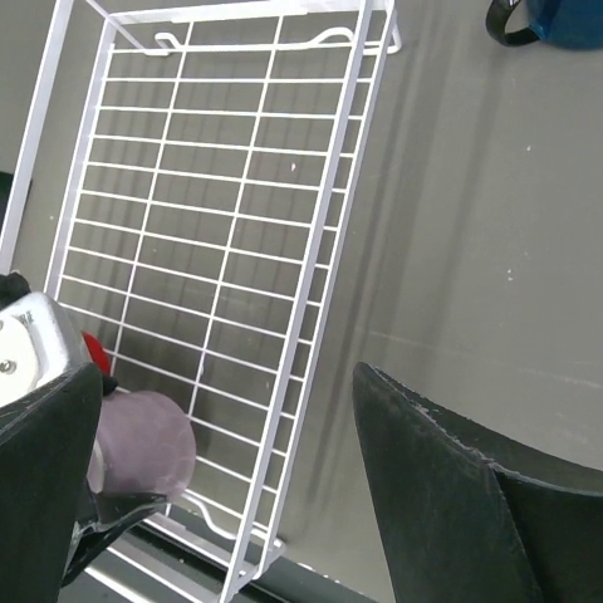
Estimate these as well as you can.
Please find the distance between the glossy dark blue mug and the gripper's fingertips.
(a) 51.5 in
(b) 25.4 in
(c) 12.5 in
(d) 104.3 in
c
Please check if the fingers are aligned to the rack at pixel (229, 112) within 2 in.
(a) Yes
(b) No
b
distance from camera to the rack?
(a) 11.9 in
(b) 17.1 in
(c) 24.5 in
b
